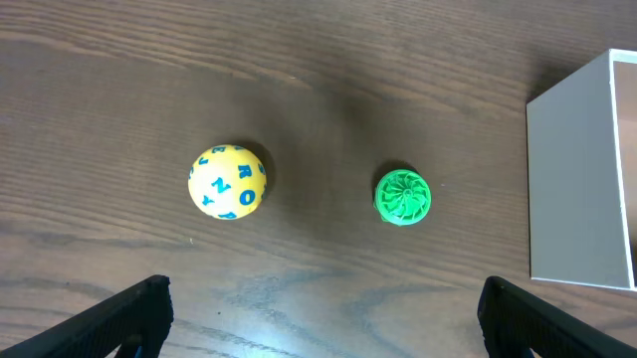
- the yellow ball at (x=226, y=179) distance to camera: 25.6 centimeters
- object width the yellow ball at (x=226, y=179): 6.1 centimeters
